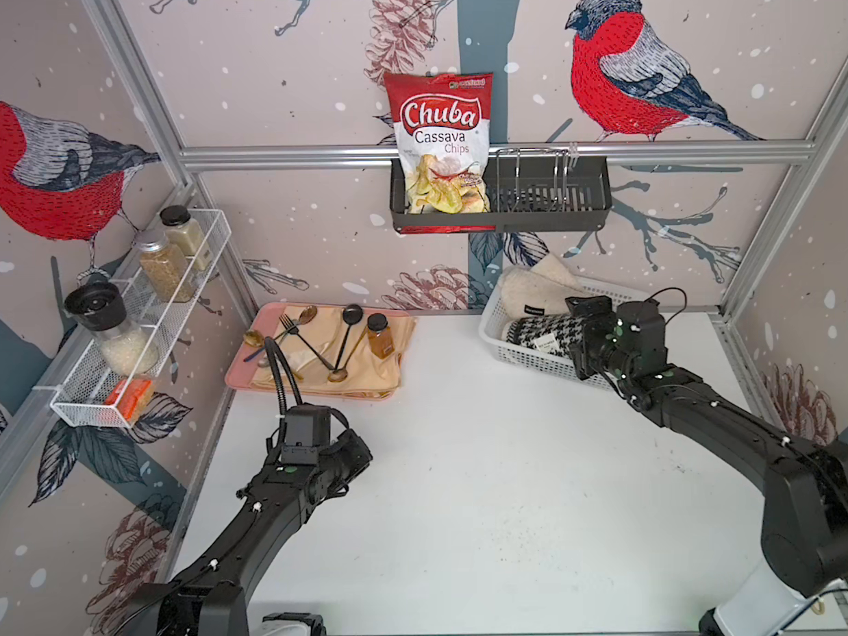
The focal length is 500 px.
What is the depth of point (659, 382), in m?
0.674
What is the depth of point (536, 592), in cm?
83.0
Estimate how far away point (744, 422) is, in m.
0.562
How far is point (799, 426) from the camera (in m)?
1.031
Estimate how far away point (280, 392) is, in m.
0.691
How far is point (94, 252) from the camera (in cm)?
76.9
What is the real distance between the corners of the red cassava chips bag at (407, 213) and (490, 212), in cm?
14.9
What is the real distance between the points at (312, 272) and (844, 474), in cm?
107.4
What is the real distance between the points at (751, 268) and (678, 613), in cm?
77.9
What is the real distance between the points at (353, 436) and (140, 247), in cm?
42.7
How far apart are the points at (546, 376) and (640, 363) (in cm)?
39.1
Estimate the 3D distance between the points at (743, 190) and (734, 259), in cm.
19.2
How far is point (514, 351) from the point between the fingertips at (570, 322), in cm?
18.0
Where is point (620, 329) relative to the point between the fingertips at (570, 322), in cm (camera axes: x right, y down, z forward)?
3.0, 2.3, -19.6
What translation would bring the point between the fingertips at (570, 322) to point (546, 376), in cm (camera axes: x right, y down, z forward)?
-1.4, 10.6, 17.6
